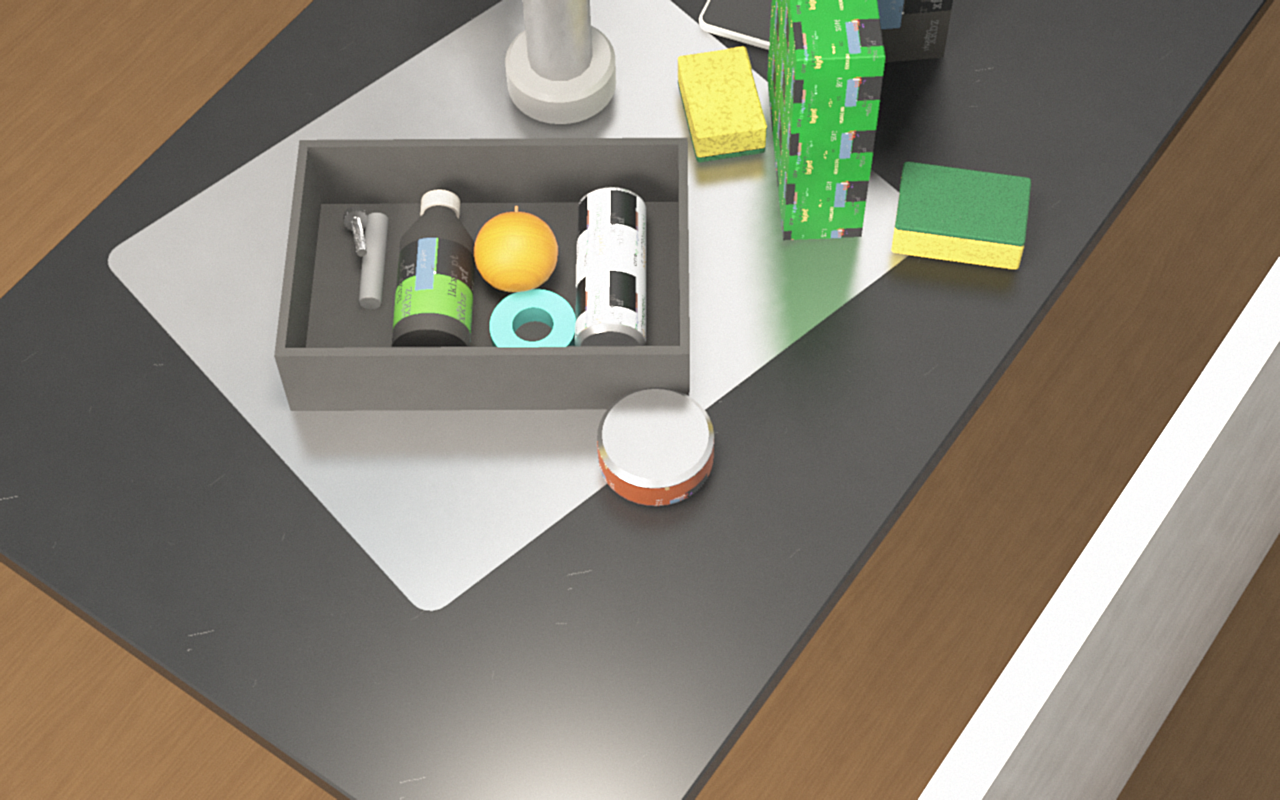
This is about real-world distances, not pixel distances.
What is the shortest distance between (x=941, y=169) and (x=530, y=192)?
0.32 meters

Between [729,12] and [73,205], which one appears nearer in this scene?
[729,12]

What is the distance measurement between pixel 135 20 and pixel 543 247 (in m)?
1.33

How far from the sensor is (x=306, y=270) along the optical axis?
1.58 m

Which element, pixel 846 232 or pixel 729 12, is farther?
pixel 729 12

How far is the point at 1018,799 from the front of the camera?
0.97 metres

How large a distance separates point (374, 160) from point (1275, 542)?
3.799 ft

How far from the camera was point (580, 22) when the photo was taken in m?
1.62

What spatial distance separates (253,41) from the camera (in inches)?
104.40

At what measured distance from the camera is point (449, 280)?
1539mm

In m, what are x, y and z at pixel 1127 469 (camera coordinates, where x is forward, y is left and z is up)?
(2.296, -0.544, -0.078)

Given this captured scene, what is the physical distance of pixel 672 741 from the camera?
140.4cm

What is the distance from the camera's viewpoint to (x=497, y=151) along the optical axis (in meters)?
1.59

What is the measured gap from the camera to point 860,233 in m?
1.62

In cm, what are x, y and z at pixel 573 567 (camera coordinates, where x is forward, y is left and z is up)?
(147.6, 4.8, -12.0)

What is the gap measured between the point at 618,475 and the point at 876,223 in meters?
0.32

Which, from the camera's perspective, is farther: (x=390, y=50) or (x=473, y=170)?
(x=390, y=50)
